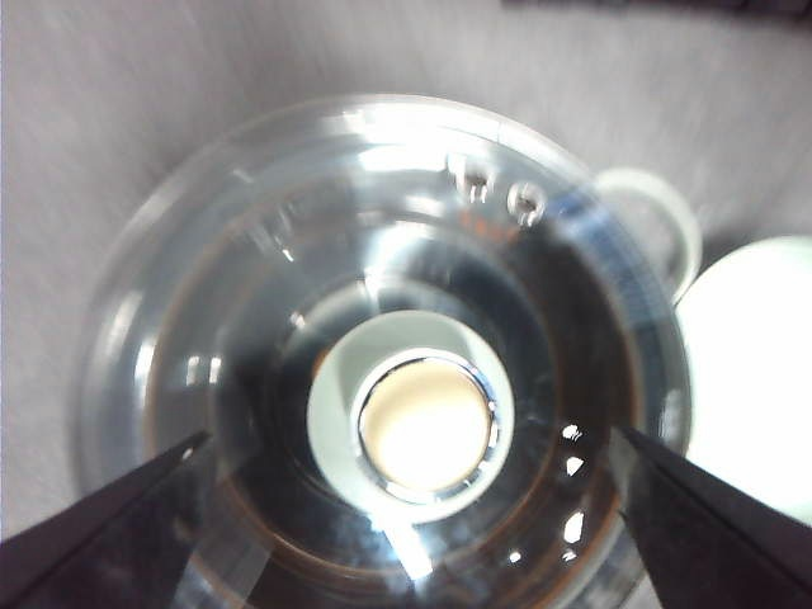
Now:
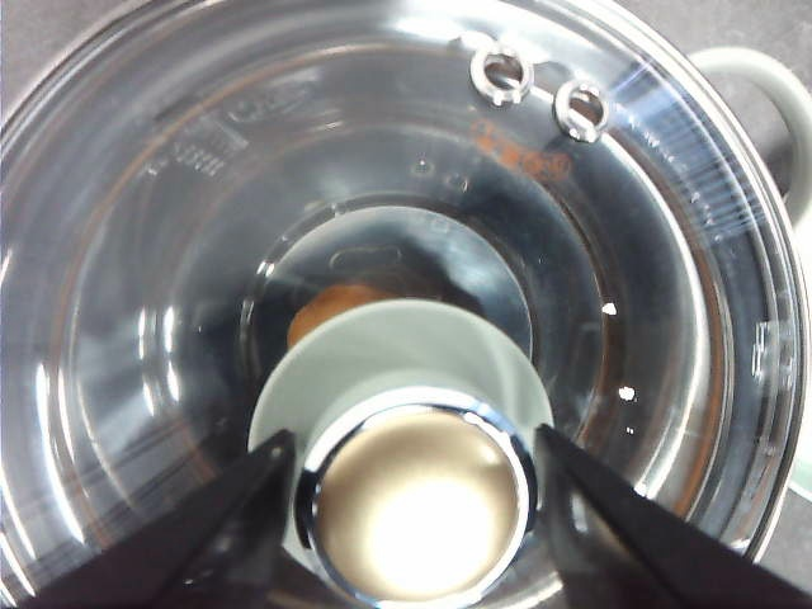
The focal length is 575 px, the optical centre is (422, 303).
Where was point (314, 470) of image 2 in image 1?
[363, 397]
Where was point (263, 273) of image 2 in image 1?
[288, 331]
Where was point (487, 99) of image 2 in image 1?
[464, 199]
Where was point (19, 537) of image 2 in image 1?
hidden
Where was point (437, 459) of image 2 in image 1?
[436, 393]
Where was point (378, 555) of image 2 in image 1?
[399, 454]
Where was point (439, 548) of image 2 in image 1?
[437, 451]
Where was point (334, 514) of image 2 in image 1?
[373, 426]
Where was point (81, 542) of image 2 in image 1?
hidden
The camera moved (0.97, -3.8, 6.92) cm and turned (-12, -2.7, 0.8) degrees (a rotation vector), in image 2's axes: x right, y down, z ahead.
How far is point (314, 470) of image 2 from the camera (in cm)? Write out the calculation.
Match in image 1: (363, 397)
Lens distortion: small
Without the rotation = (363, 397) rotated by (12, 2.7, -0.8) degrees = (391, 276)
Parallax in y = 276 - 470 = -194 px
Pixels from centre = 276 - 303 = -27 px
Depth = (focal length × move down - pixels from centre × move ahead) / parallax = (575 × (-3.8) - (-27) × 6.92) / (-194) = (-2185 - (-186.84)) / (-194) = -1998.16 / (-194) = 10.3 cm
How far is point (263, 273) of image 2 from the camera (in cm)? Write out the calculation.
Match in image 1: (288, 331)
Lens distortion: small
Without the rotation = (288, 331) rotated by (12, 2.7, -0.8) degrees = (315, 212)
Parallax in y = 212 - 273 = -61 px
Pixels from centre = 212 - 303 = -91 px
Depth = (focal length × move down - pixels from centre × move ahead) / parallax = (575 × (-3.8) - (-91) × 6.92) / (-61) = (-2185 - (-629.72)) / (-61) = -1555.28 / (-61) = 25.5 cm
